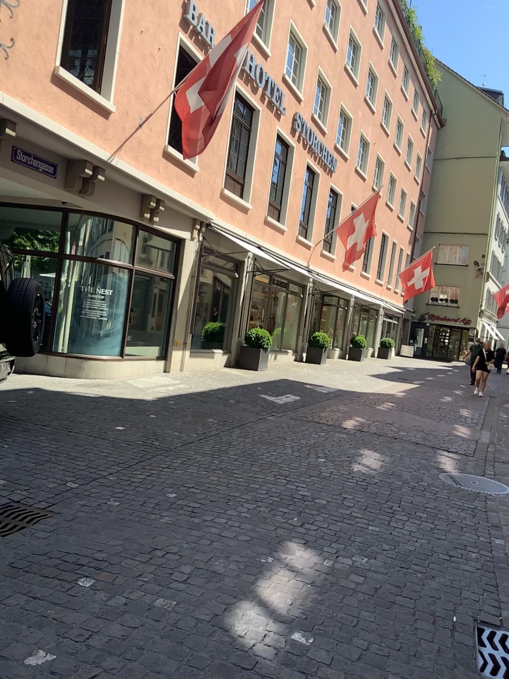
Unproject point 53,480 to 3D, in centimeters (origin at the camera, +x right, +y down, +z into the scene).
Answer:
(-154, 108, 431)

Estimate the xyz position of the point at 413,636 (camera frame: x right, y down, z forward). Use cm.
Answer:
(75, 142, 270)

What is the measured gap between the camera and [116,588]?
8.89ft

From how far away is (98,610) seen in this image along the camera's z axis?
8.20 feet

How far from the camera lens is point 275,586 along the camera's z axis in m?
2.96

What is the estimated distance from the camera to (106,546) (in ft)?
10.5

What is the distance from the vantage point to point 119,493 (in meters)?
4.16

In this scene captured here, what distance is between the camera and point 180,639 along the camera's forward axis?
2361mm

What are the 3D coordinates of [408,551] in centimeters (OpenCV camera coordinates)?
(100, 141, 373)

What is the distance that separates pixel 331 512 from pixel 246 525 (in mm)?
804

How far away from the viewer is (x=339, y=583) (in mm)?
3115

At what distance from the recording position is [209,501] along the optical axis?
13.7ft

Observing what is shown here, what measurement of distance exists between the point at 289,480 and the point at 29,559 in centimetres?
248

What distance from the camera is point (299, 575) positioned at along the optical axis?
313 centimetres
